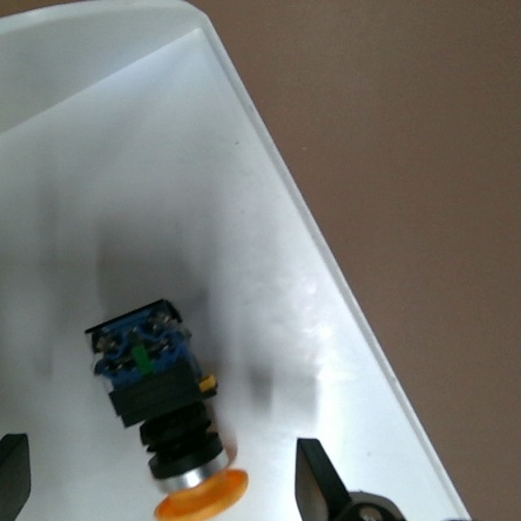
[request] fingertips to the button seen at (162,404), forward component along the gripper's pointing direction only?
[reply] 0.7 centimeters.
